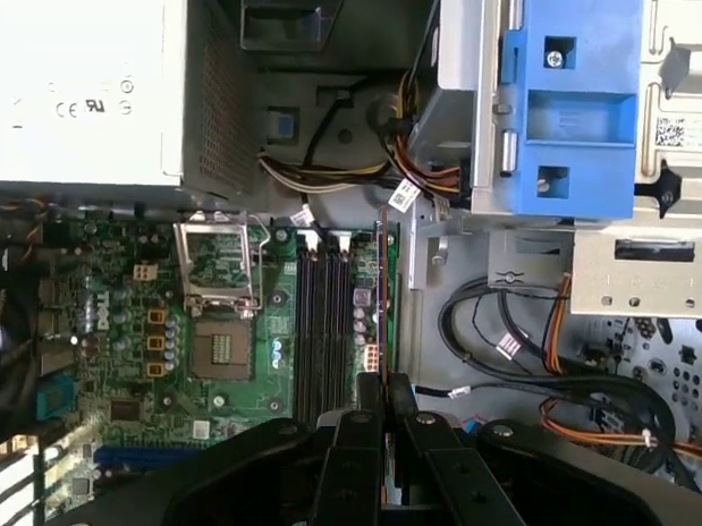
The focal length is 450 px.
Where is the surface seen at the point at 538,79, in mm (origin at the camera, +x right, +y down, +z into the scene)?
(63, -62, 150)

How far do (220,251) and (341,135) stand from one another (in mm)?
116

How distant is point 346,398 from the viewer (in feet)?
1.01

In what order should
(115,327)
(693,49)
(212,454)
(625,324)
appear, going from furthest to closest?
(115,327) → (625,324) → (693,49) → (212,454)

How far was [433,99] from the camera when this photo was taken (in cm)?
17.6

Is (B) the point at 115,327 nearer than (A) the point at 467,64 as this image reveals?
No

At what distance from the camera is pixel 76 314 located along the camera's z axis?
1.021ft

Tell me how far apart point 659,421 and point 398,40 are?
250mm

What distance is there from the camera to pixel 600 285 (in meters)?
0.16

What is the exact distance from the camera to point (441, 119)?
0.650 feet

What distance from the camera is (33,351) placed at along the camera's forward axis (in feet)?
0.85

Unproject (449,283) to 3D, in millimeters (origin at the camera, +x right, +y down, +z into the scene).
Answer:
(71, 15, 322)

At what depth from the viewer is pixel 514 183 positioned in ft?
0.52

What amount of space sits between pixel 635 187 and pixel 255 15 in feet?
0.50

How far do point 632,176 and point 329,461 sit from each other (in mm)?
135

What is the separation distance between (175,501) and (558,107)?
16.2cm

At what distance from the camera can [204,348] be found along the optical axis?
30.9cm

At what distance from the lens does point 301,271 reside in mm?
302

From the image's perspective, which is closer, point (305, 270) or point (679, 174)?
point (679, 174)

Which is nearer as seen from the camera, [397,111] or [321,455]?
[321,455]

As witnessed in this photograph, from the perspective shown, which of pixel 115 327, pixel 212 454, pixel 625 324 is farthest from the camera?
pixel 115 327

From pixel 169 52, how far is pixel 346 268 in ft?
0.57

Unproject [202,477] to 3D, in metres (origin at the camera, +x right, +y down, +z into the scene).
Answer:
(-0.030, 0.043, 0.089)
